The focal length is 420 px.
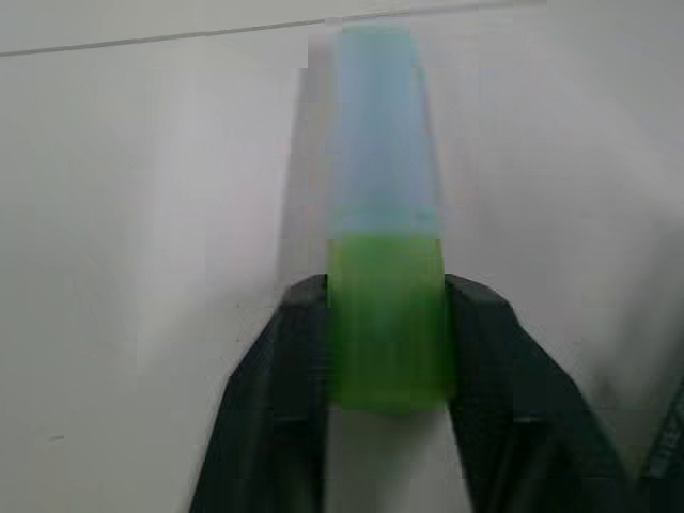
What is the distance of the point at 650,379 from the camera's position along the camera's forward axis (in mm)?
97

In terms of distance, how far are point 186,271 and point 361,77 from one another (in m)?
0.074

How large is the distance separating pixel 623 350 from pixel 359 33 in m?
0.114

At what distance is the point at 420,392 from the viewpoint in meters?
0.079

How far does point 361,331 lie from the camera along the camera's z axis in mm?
82

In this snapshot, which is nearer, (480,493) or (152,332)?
(480,493)

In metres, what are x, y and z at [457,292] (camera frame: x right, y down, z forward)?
(0.023, 0.007, 0.081)

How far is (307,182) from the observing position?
127 millimetres

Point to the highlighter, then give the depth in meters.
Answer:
[382, 268], 0.087 meters

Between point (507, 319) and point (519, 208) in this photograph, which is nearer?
point (507, 319)

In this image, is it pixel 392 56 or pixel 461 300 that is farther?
pixel 392 56

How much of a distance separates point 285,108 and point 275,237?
52 millimetres

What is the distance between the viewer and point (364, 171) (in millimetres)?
102

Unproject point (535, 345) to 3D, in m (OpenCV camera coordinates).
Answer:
(0.032, 0.014, 0.067)

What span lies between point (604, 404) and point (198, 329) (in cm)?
9.7

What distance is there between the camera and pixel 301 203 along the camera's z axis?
4.87 inches

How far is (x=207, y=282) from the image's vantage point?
0.111 m

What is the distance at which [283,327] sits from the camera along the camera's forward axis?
0.230 ft
